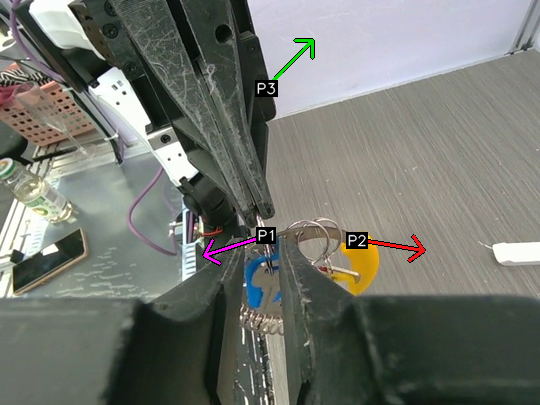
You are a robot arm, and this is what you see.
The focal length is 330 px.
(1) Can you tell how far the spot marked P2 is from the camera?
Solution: Around 53.8 centimeters
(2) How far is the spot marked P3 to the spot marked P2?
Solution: Around 49.5 centimeters
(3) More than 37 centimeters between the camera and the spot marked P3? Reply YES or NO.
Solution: YES
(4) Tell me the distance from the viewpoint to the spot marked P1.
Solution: Around 62.0 centimeters
